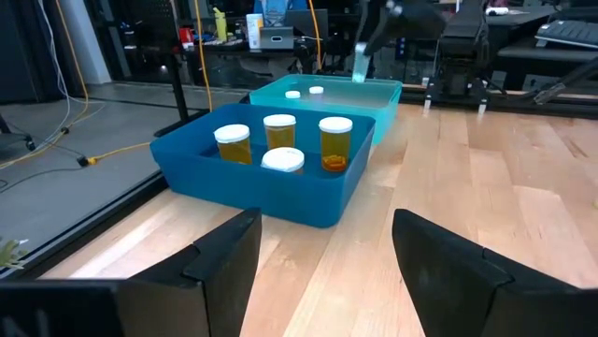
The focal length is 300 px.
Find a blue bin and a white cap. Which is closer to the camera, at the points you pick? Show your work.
Blue bin: pixel (304, 197), depth ≈ 31.0 cm
White cap: pixel (234, 132), depth ≈ 39.5 cm
Comparison: 31.0 < 39.5
Closer: blue bin
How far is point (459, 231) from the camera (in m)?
0.318
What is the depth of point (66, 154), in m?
2.324
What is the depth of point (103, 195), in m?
1.828
